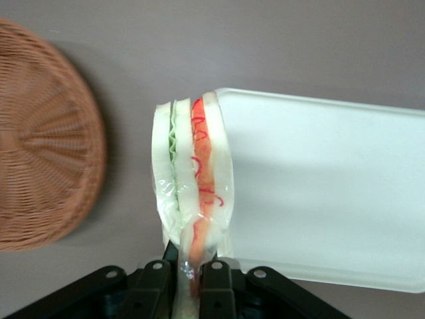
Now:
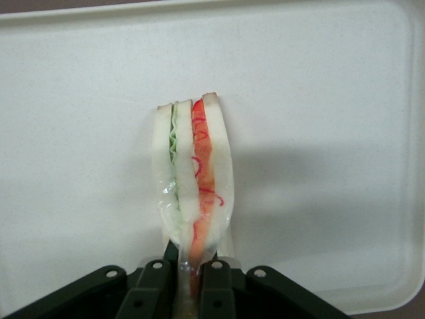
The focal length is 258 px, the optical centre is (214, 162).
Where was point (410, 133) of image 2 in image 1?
out of view
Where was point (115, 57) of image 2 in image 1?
[304, 120]
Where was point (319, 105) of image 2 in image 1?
[405, 169]
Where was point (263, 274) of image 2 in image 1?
on the gripper
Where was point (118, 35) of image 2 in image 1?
[309, 109]
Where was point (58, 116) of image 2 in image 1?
[263, 144]
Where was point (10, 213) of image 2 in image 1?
hidden
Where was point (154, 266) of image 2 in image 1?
on the gripper
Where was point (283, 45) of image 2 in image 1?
[396, 133]
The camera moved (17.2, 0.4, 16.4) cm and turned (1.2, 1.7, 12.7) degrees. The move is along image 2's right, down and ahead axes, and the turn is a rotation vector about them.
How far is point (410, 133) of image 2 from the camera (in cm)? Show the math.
Match in image 1: out of view, so can't triangulate
Depth by eye ≈ 21.2 cm
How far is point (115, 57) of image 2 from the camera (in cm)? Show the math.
Match in image 1: (304, 120)
Lens distortion: small
Without the rotation = (304, 120) rotated by (-1.2, -1.7, -12.7) degrees = (285, 108)
Parallax in x = 285 − 115 = 170 px
Pixels from centre = 285 − 214 = 71 px
Depth = (focal length × move right − pixels from centre × move ahead) / parallax = (258 × 17.2 − 71 × 16.4) / 170 = (4437.6 − 1164.4) / 170 = 3273.2 / 170 = 19.3 cm
